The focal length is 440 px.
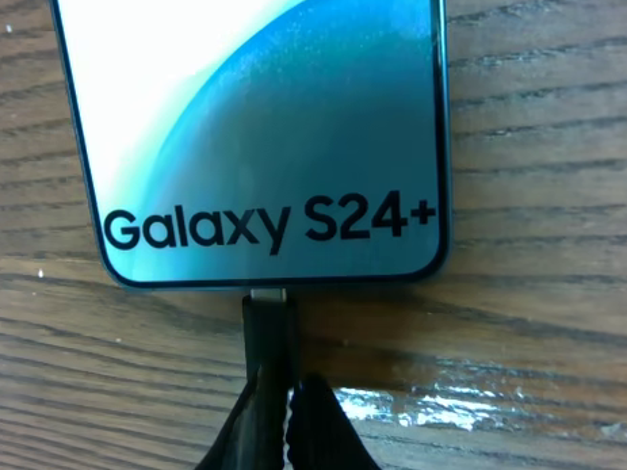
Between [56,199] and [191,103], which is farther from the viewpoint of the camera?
[56,199]

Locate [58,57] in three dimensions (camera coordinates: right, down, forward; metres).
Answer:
(-0.058, -0.040, 0.097)

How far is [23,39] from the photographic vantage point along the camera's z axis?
0.097 metres

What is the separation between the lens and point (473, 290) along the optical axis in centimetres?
9.3

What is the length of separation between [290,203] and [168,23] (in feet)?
0.137

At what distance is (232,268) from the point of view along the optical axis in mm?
91

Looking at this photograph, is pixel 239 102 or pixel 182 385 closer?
pixel 239 102

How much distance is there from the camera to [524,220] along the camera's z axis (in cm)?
8.8

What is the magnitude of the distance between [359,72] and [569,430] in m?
0.087

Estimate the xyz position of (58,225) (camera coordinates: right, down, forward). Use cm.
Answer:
(-6.3, -0.2, 10.6)

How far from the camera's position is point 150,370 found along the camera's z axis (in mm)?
111

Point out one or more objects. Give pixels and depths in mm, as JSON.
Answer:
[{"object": "charger connector", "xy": [266, 320], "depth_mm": 96}, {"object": "phone", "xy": [256, 123], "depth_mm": 83}]

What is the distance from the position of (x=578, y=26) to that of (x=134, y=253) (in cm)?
9.7

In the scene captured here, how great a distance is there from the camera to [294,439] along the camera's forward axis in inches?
2.87

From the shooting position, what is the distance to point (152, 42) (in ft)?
0.275

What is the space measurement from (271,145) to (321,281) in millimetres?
29

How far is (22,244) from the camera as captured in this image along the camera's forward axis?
4.31 inches
